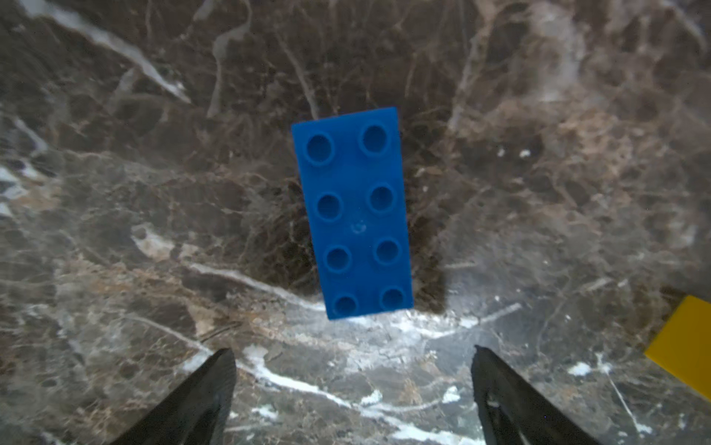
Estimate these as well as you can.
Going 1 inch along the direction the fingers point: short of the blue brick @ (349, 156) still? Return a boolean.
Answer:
false
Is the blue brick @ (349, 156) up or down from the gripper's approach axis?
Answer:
up
